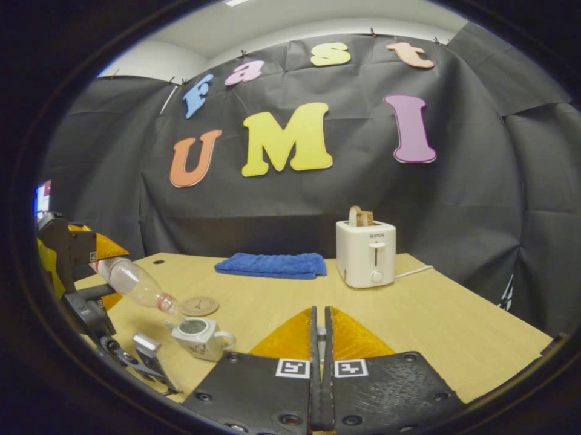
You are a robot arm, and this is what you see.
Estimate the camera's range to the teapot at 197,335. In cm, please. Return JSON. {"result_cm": 18.9}
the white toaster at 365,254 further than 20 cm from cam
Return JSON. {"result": true}
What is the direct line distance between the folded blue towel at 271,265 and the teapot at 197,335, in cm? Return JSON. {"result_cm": 45.0}
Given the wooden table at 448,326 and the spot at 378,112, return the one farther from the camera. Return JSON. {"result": "spot at 378,112"}
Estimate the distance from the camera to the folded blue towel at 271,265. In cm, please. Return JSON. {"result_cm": 63.4}
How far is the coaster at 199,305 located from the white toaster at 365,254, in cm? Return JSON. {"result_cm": 39.9}
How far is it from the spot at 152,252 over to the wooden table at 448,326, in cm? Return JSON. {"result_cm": 137.2}
